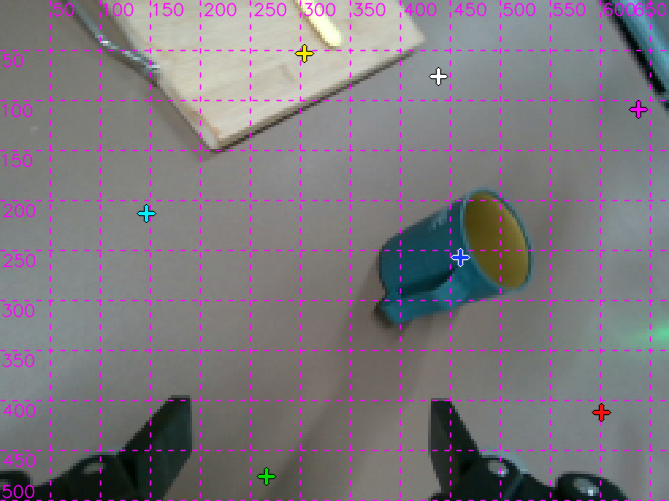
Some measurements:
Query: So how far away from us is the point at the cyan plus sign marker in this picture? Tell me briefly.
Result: About 10.1 inches from the camera.
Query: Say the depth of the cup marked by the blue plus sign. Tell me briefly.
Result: Approximately 10.7 inches.
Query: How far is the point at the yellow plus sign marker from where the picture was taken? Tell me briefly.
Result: About 14.1 inches.
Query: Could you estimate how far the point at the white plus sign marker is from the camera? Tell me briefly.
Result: It's roughly 20.0 inches from the lens.
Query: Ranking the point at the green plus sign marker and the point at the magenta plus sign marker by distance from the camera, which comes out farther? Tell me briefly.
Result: The point at the magenta plus sign marker is the more distant one.
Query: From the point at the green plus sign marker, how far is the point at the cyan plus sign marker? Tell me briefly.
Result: Estimated: 7.1 inches.
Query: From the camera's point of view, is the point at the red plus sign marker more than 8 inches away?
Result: yes
